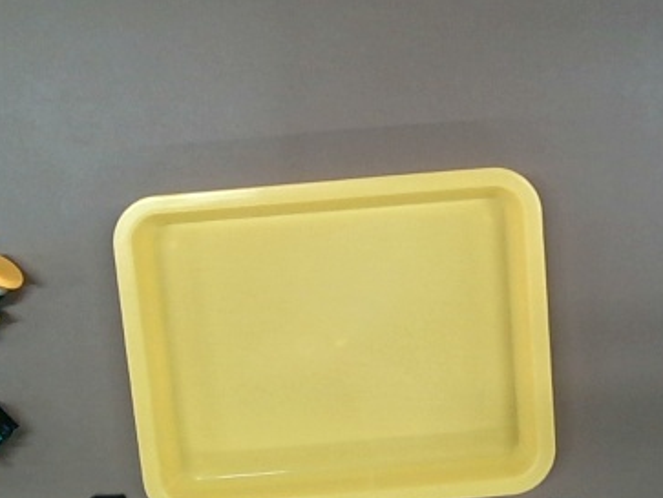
Q: how far away is the yellow tray near <338, 343> from the spot at pixel <57, 371>
Options: 39.1cm | 64.6cm | 106.7cm | 23.6cm
A: 23.6cm
Q: How much distance separates the camera from the yellow tray near <338, 343>?
Options: 58.8cm | 31.2cm
A: 58.8cm
Q: Give me the range from the camera to the spot at pixel <57, 371>.
Options: 38.5cm | 24.4cm | 60.8cm
A: 60.8cm
Q: Depth estimate for the spot at pixel <252, 469>, please.
Options: 60.3cm | 107.5cm
A: 60.3cm
Q: How far from the camera would you say the spot at pixel <428, 197> is?
Options: 56.2cm | 106.0cm | 29.8cm | 15.8cm
A: 56.2cm
Q: Please report the distance between the lens and the spot at pixel <68, 181>.
Options: 95.3cm | 37.0cm | 59.4cm | 152.9cm
A: 59.4cm
Q: camera to the spot at pixel <70, 143> distance pls
Options: 39.3cm | 59.1cm
A: 59.1cm
Q: What's the z-distance of the spot at pixel <167, 360> from the camera?
Options: 27.8cm | 12.9cm | 59.7cm | 6.0cm
A: 59.7cm
